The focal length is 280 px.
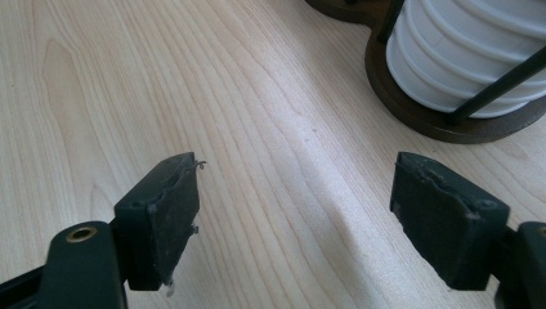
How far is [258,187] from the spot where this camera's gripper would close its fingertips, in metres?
0.048

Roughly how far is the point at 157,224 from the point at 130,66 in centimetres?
16.2

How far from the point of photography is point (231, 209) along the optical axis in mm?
153

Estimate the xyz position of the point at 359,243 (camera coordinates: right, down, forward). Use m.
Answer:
(0.045, 0.046, 0.143)

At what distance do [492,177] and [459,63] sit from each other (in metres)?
0.071

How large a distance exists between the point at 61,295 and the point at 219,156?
118mm

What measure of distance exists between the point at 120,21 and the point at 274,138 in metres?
0.151

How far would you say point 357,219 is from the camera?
0.483ft

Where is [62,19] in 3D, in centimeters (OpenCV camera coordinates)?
(-15.9, -10.2, 21.1)

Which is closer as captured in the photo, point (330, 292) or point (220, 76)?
point (330, 292)

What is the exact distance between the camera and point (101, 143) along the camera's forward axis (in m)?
0.171

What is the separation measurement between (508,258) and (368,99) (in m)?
0.124

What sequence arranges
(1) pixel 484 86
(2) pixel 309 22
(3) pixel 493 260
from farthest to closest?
(2) pixel 309 22 > (1) pixel 484 86 > (3) pixel 493 260

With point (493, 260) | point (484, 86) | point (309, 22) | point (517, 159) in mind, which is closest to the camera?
point (493, 260)

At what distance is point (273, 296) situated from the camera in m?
0.136

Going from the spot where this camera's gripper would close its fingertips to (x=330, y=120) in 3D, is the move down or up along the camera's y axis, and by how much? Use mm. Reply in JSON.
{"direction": "up", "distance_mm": 27}

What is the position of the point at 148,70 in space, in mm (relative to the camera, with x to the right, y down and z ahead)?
(-84, -57, 189)

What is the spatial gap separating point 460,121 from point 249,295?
140 mm

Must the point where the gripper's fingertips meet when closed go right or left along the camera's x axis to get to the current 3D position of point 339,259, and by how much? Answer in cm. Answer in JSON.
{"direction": "right", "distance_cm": 2.5}

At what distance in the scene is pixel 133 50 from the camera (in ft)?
0.643

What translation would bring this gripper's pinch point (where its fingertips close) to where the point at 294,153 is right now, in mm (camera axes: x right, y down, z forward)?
(4, -7, 50)

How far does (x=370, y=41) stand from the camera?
17.7 centimetres

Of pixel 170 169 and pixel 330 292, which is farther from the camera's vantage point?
pixel 330 292

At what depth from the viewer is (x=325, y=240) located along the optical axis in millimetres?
144

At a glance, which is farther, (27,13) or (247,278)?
(27,13)

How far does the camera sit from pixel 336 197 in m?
0.152

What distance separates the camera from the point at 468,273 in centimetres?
6.8
